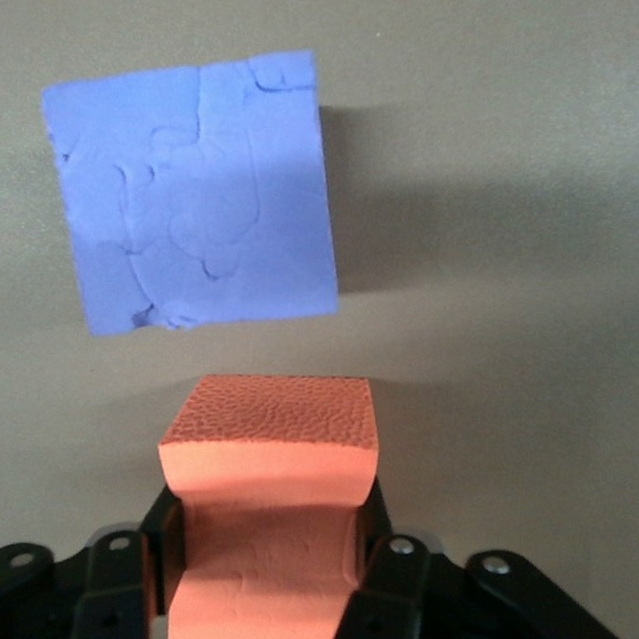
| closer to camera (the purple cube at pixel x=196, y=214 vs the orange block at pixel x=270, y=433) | The purple cube. |
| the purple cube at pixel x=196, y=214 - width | 0.06 metres. |
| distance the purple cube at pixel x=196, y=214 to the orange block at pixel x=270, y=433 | 0.06 metres. |
